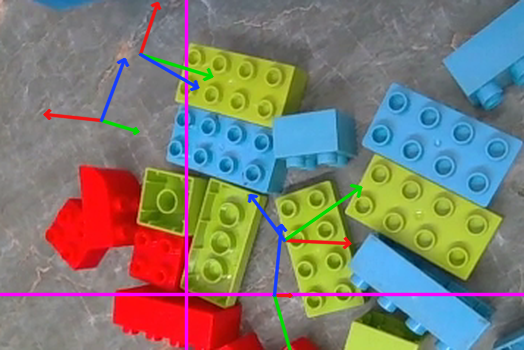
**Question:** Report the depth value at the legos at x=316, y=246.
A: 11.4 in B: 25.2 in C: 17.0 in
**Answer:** A

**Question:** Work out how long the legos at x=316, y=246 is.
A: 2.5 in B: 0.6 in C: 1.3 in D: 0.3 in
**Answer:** A

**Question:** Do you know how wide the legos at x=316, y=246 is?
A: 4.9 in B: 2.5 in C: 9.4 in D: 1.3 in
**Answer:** D

